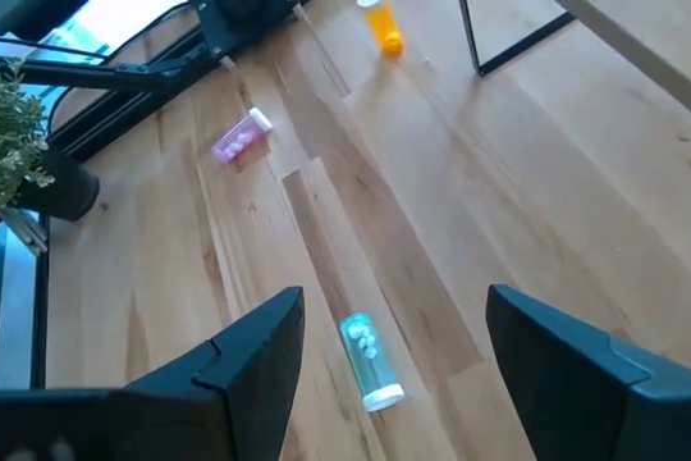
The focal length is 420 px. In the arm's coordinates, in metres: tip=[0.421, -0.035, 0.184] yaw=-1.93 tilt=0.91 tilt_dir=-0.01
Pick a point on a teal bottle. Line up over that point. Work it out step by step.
Teal bottle: at (370, 361)
Spot straight below the gripper: (499, 386)
Error right in the picture ≈ -0.082 m
Error up in the picture ≈ 0.018 m
Picture right, in the arm's axes = (cos(yaw), sin(yaw)) = (cos(-1.93), sin(-1.93)) = (-0.352, -0.936)
Picture up, in the arm's axes = (-sin(yaw), cos(yaw)) = (0.936, -0.352)
Move = error right × picture right + error up × picture up = -0.082 × (-0.352, -0.936) + 0.018 × (0.936, -0.352) = (0.046, 0.070) m
New position = tip + move = (0.421, -0.035) + (0.046, 0.070) = (0.467, 0.035) m
Length of the move = √(0.046² + 0.070²) = 0.084 m
Lined up before the move (within 0.02 m)? 0.084 ≥ 0.02, so no
